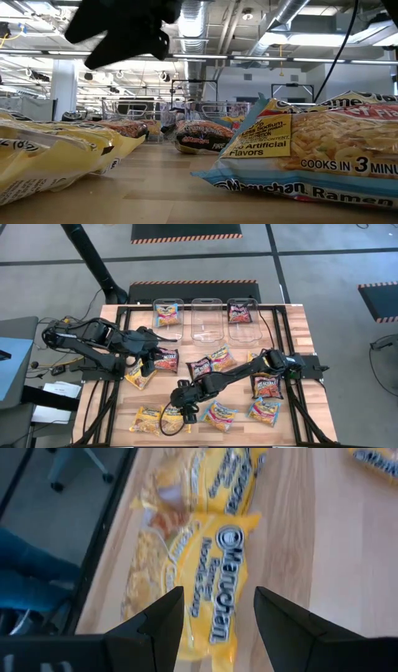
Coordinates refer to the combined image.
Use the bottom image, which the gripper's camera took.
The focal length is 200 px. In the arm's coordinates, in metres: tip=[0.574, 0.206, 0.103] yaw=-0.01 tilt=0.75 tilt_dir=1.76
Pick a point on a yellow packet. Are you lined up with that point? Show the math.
Yellow packet: at (215, 582)
Spot straight below the gripper: (228, 611)
Error right in the image ≈ -0.010 m
Error up in the image ≈ 0.024 m
Image right, in the arm's axes = (cos(yaw), sin(yaw)) = (cos(-0.01), sin(-0.01)) = (1.000, -0.010)
Image up, in the arm's axes = (-sin(yaw), cos(yaw)) = (0.010, 1.000)
Move = error right × image right + error up × image up = -0.010 × (1.000, -0.010) + 0.024 × (0.010, 1.000) = (-0.010, 0.024) m
Goal = tip + move = (0.574, 0.206) + (-0.010, 0.024) = (0.564, 0.230) m
Distance to move = √((-0.010)² + 0.024²) = 0.026 m
Lined up (within 0.02 m)? 0.026 ≥ 0.02, so no
